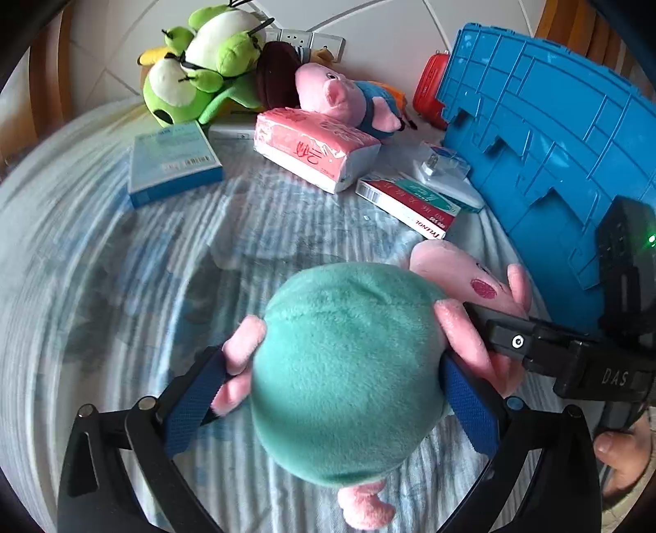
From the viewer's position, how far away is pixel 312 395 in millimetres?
74

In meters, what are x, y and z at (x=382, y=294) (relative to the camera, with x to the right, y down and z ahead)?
(0.019, 0.006, 0.088)

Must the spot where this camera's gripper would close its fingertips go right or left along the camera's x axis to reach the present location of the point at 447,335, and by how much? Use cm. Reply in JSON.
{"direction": "right", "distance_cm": 4.7}

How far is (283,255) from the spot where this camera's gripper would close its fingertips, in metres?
0.086

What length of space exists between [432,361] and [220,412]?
0.104 m

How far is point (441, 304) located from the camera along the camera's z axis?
93 millimetres

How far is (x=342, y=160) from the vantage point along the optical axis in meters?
0.209

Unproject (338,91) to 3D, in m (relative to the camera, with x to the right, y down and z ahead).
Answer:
(0.014, -0.228, 0.248)

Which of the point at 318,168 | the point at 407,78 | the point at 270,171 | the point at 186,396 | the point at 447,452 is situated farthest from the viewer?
the point at 407,78

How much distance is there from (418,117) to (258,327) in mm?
764

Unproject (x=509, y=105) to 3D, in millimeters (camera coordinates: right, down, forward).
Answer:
(243, -230, 208)

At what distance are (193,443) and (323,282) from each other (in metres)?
0.114

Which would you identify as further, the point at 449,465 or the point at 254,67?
the point at 254,67

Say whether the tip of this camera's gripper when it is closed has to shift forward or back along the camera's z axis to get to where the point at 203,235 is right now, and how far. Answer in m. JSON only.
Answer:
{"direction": "forward", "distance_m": 0.054}

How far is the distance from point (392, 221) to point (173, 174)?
0.226 meters

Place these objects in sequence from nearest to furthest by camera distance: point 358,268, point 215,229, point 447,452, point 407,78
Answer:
point 358,268
point 447,452
point 215,229
point 407,78

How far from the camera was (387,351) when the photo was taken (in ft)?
0.255

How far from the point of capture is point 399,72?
1.794 feet

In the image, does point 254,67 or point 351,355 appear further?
point 254,67

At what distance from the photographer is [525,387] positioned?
0.530 ft

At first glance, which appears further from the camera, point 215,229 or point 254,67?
point 254,67

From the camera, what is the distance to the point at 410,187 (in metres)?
0.259

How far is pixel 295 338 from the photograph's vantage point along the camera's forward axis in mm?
83

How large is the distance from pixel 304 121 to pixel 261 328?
0.716ft

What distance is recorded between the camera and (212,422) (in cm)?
11.1

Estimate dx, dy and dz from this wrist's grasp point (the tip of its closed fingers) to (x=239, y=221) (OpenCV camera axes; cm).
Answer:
(-7.4, -8.3, 7.1)

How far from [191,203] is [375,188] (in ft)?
0.598
